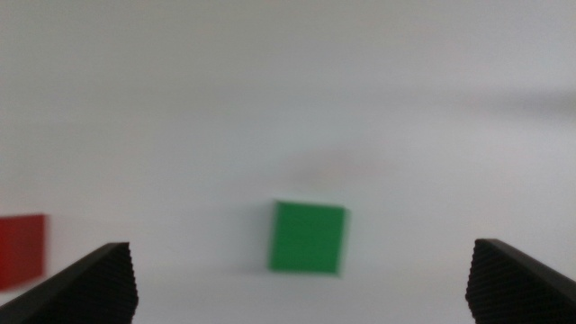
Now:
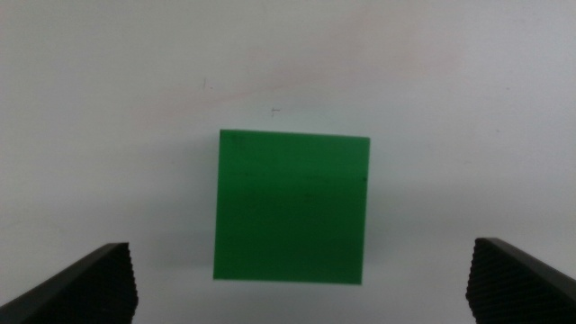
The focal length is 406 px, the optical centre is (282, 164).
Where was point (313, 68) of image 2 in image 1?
[321, 173]
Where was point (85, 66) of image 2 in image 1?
[203, 167]
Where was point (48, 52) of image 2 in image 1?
[184, 159]
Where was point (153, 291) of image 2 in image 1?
[229, 292]
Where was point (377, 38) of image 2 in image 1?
[355, 158]
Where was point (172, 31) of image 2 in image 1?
[249, 151]
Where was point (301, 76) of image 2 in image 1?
[315, 177]
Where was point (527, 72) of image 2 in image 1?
[433, 179]
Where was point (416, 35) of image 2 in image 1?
[375, 158]
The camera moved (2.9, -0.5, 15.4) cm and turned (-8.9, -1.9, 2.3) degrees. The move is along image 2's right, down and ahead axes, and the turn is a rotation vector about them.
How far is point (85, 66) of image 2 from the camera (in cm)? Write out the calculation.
In image 1: (203, 167)
Lens distortion: small
With the camera's turn undone = (203, 167) rotated by (8.9, 1.9, -2.3) degrees = (215, 107)
Shift in x = 215 - 85 = 130 px
Pixels from centre = 215 - 282 = -67 px
Depth = (focal length · move right - pixels from centre · move ahead) / shift = (406 · 2.9 - (-67) · 15.4) / 130 = (1177.4 - (-1031.8)) / 130 = 2209.2 / 130 = 17.0 cm
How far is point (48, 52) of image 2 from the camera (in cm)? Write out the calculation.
In image 1: (184, 159)
Lens distortion: small
With the camera's turn undone = (184, 159) rotated by (8.9, 1.9, -2.3) degrees = (196, 99)
Shift in x = 196 - 48 = 148 px
Pixels from centre = 196 - 282 = -86 px
Depth = (focal length · move right - pixels from centre · move ahead) / shift = (406 · 2.9 - (-86) · 15.4) / 148 = (1177.4 - (-1324.4)) / 148 = 2501.8 / 148 = 16.9 cm
